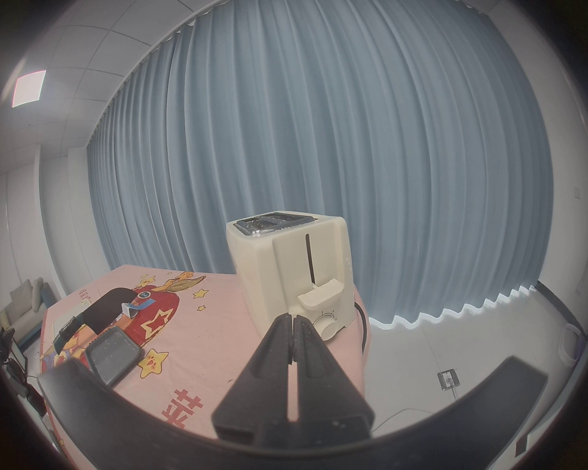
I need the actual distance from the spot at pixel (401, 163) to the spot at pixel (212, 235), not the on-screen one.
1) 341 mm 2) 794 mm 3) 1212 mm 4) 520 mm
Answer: 3)
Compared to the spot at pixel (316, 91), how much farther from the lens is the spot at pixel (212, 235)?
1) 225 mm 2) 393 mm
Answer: 2)
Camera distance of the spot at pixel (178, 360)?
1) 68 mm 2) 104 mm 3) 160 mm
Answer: 3)
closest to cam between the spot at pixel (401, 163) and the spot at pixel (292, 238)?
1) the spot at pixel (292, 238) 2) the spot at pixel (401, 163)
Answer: 1)
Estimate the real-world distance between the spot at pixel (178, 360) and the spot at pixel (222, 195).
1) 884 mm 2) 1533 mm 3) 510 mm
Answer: 1)
